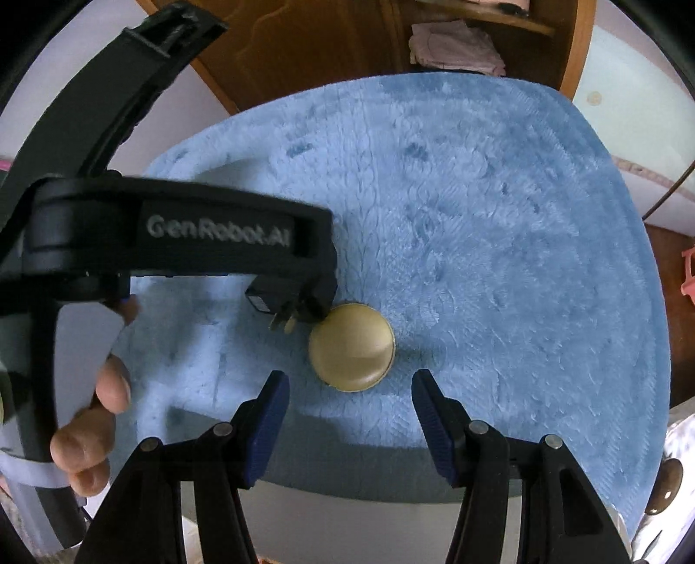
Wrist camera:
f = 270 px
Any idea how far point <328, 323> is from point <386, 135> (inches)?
6.8 inches
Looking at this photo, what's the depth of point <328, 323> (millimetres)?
160 millimetres
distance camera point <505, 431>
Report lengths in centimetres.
13.3 centimetres
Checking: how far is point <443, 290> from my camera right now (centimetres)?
16.2 centimetres
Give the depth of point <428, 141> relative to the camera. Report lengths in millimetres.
190 millimetres
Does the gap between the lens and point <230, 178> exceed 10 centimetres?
Yes
